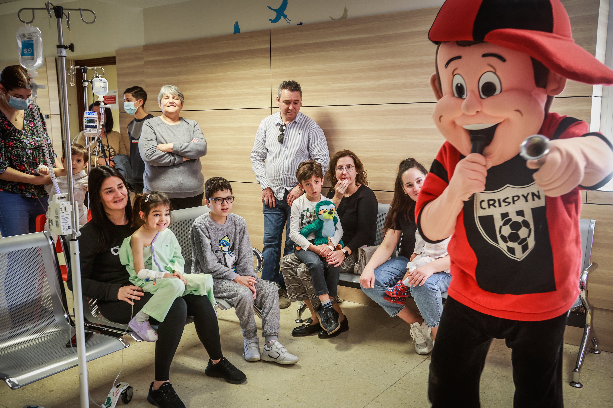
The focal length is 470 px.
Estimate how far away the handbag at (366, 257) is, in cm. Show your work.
Opposite edges: (372, 245), (354, 273)
Actual size ≈ 21.7 cm
Apparent size = √((372 − 354)² + (273 − 245)²) = 33 px
Distance = focal length × actual size / apparent size = 470 × 21.7 / 33 = 309.1 cm
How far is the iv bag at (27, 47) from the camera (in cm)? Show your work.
Opposite edges: (28, 25), (31, 70)
Actual size ≈ 18.3 cm
Apparent size = √((31 − 28)² + (70 − 25)²) = 45 px
Distance = focal length × actual size / apparent size = 470 × 18.3 / 45 = 191.1 cm
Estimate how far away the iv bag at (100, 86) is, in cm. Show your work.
Opposite edges: (99, 77), (99, 96)
Actual size ≈ 12.9 cm
Apparent size = 96 − 77 = 19 px
Distance = focal length × actual size / apparent size = 470 × 12.9 / 19 = 319.1 cm
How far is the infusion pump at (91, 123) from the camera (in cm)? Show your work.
Opposite edges: (90, 111), (90, 136)
Actual size ≈ 16.2 cm
Apparent size = 136 − 111 = 25 px
Distance = focal length × actual size / apparent size = 470 × 16.2 / 25 = 304.6 cm
